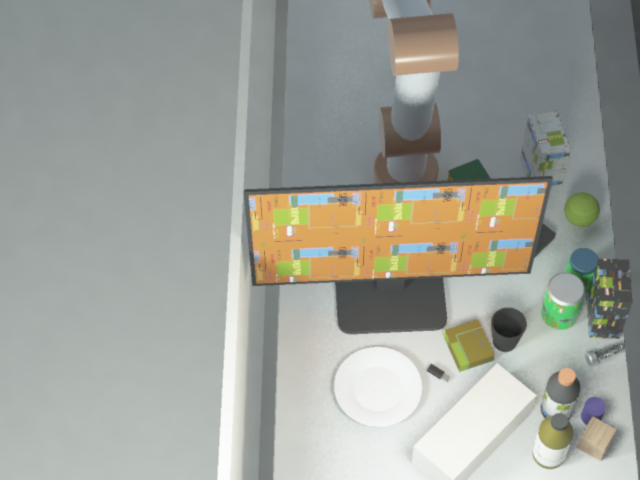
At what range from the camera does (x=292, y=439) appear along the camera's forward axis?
284.9 centimetres

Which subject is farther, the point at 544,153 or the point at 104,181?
the point at 104,181

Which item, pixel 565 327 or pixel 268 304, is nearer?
pixel 565 327

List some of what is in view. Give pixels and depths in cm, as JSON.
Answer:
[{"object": "monitor", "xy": [394, 242], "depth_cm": 281.9}, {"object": "cup", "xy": [507, 328], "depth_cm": 295.6}]

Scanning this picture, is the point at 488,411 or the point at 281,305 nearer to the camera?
the point at 488,411

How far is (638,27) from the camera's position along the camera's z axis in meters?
4.156

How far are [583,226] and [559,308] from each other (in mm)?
250

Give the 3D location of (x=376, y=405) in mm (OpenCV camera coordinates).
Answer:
(110, 321, 2881)

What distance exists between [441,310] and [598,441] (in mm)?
413

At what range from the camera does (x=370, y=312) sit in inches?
117.26

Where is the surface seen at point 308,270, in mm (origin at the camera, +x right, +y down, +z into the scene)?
(-22, 59, 2895)

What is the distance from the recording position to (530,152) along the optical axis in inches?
121.28

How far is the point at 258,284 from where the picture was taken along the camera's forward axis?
2935 millimetres

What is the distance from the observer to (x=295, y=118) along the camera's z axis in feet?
10.617

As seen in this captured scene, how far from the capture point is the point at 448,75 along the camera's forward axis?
10.806 feet

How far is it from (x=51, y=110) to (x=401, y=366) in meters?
1.593

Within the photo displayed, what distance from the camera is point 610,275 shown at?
2.857 metres

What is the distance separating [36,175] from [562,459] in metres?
1.794
